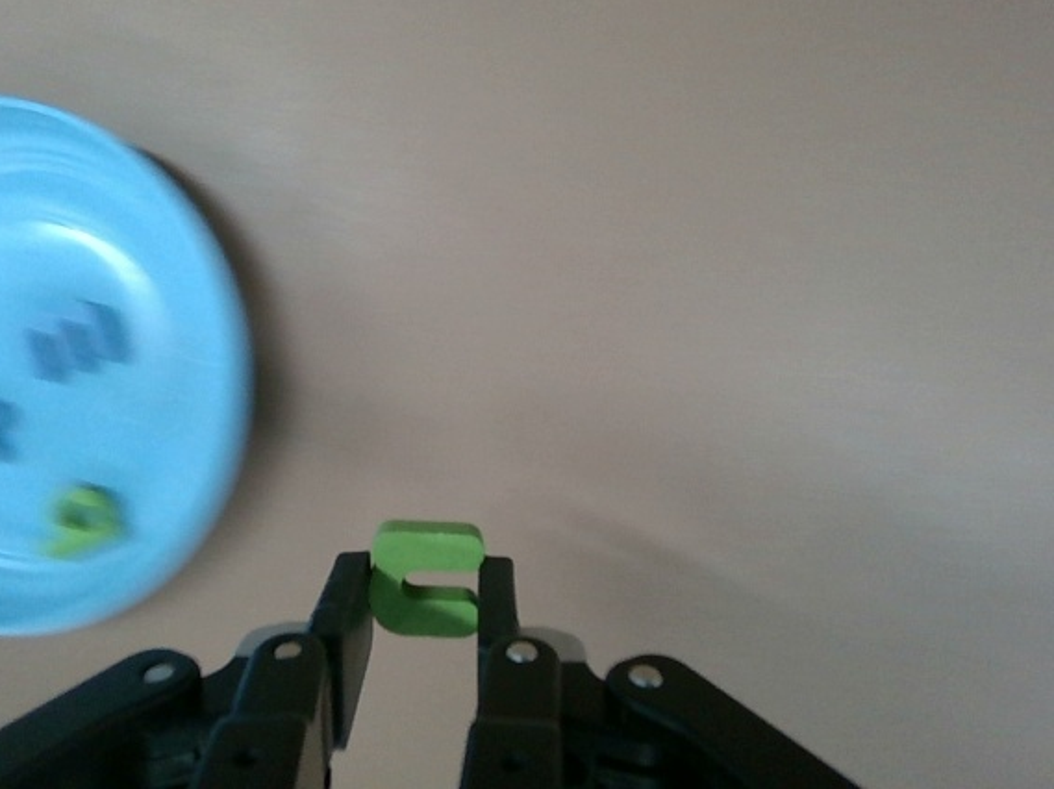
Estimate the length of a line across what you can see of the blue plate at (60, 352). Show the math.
Real size ≈ 18.8 cm
Edge pixels: (60, 112), (60, 628)
Apparent size = 628 − 112 = 516 px
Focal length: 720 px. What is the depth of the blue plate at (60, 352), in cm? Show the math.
Distance = focal length × real size ÷ apparent size = 720 × 18.8 ÷ 516 = 26.2 cm
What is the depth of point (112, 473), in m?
0.275
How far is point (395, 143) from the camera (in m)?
0.266
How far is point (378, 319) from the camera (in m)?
0.270
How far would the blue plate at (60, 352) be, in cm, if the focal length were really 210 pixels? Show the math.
Distance = focal length × real size ÷ apparent size = 210 × 18.8 ÷ 516 = 7.7 cm
